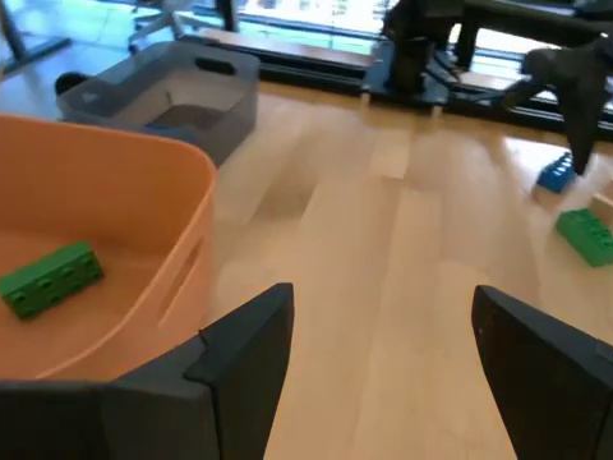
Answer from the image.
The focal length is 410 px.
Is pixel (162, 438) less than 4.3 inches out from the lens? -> Yes
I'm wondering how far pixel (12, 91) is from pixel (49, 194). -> Approximately 101.5 inches.
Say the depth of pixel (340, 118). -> About 23.0 inches.
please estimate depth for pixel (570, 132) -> Around 13.1 inches.
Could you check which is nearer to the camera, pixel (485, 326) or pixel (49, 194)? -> That would be pixel (485, 326).
